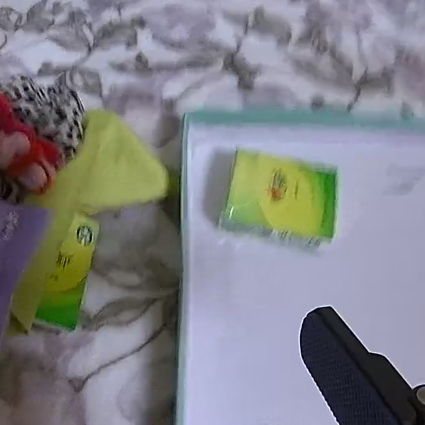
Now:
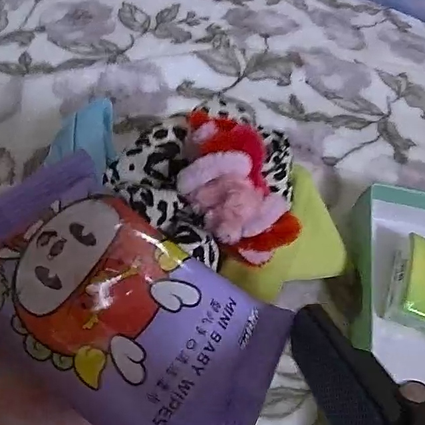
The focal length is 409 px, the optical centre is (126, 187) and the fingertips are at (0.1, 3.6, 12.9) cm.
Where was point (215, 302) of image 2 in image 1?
out of view
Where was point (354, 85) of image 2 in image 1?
[199, 30]
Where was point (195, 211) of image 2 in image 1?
out of view
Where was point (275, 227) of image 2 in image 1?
[19, 157]
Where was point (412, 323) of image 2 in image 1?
[245, 229]
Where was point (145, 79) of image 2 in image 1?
[10, 70]
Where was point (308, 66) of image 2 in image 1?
[151, 24]
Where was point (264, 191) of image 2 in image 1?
[9, 132]
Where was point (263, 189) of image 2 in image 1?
[10, 130]
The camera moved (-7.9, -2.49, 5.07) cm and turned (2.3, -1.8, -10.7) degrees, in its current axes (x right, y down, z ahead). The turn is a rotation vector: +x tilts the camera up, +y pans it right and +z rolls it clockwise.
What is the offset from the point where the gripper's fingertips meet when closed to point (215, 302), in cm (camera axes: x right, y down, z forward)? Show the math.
Match in image 1: out of view, so can't triangulate
Depth by eye: about 10.2 cm
Right of the camera: about 2.3 cm
Down from the camera: about 3.0 cm
Offset = (right, down, depth) - fingertips = (2.3, 3.0, 10.2) - (0.1, 3.6, 12.9) = (2.2, -0.6, -2.7) cm
Is that point where the fingertips would close? maybe
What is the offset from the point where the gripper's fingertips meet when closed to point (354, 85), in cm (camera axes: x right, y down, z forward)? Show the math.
Match in image 1: (199, 30)
Lens distortion: too large to triangulate
Depth by eye: about 26.4 cm
Right of the camera: about 17.0 cm
Down from the camera: about -7.6 cm
Offset = (right, down, depth) - fingertips = (17.0, -7.6, 26.4) - (0.1, 3.6, 12.9) = (16.9, -11.2, 13.5) cm
Is that point where the fingertips would close? no
